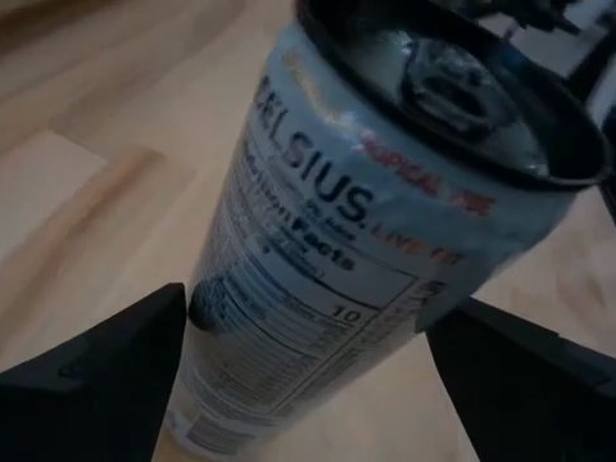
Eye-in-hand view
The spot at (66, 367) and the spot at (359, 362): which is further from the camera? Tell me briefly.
The spot at (359, 362) is more distant.

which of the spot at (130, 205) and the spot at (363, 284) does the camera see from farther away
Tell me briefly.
I'd go with the spot at (130, 205).

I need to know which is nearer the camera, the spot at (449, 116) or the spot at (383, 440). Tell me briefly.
The nearer one is the spot at (449, 116).

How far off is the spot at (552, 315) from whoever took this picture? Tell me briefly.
Roughly 32.5 cm from the viewpoint.

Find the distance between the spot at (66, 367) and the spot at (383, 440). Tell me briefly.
Just about 17.9 cm.

